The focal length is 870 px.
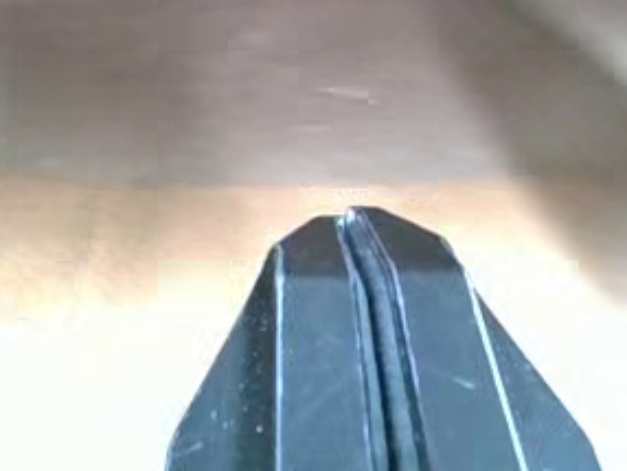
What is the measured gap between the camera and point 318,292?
0.243ft

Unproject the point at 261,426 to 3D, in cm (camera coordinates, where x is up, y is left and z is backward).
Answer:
(-1.4, 0.4, -6.4)

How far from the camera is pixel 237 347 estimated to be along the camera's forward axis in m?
0.071

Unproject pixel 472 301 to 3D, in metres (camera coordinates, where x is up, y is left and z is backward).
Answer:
(-0.005, -0.013, -0.074)

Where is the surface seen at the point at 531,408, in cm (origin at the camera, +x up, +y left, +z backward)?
(-1.3, -1.6, -6.7)

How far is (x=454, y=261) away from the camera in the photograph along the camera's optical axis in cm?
7.8

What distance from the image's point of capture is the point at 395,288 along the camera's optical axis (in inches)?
2.94

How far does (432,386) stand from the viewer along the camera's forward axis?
0.067 meters

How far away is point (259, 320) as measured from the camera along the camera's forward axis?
2.84 inches

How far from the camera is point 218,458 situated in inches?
2.49

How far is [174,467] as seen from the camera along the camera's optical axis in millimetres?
64

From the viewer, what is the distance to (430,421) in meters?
0.064
